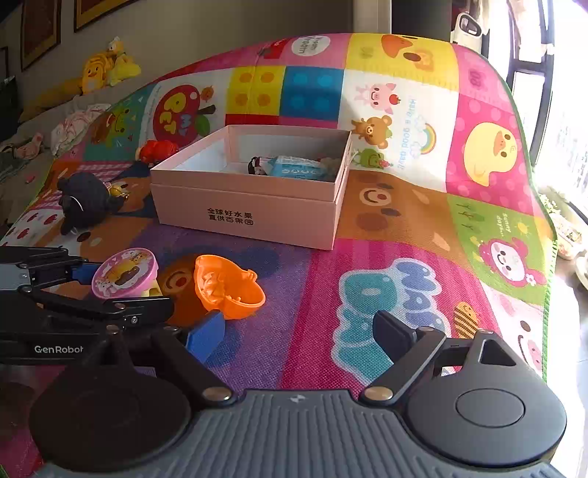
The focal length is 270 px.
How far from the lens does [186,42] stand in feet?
3.300

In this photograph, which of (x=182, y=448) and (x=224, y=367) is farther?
(x=224, y=367)

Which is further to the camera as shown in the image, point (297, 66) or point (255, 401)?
point (297, 66)

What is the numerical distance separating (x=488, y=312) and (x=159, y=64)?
1.628 metres

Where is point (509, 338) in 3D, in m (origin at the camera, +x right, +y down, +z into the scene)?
(0.222, 0.094, 0.212)

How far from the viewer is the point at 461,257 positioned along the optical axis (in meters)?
0.290

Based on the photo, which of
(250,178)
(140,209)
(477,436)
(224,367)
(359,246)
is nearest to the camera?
(477,436)

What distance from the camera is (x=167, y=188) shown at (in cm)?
25.8

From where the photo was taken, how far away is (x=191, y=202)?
0.262 m

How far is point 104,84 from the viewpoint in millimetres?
998

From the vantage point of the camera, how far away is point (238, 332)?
7.33 inches

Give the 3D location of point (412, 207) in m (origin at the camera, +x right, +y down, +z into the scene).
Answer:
(0.150, -0.054, 0.335)

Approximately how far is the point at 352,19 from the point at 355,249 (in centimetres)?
63.2

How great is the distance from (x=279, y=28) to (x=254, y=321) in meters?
1.310

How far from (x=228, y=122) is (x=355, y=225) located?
0.316 meters

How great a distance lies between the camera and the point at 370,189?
35.9cm

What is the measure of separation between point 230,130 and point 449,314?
0.396m

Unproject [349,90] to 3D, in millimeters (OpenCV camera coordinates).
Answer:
(85, -260, 393)

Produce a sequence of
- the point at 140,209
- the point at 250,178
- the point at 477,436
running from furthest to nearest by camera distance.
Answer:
the point at 140,209
the point at 250,178
the point at 477,436

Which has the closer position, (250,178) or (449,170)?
(250,178)

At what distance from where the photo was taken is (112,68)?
104.0 cm

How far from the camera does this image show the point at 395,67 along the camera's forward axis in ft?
1.206

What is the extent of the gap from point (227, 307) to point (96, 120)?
68.3 cm
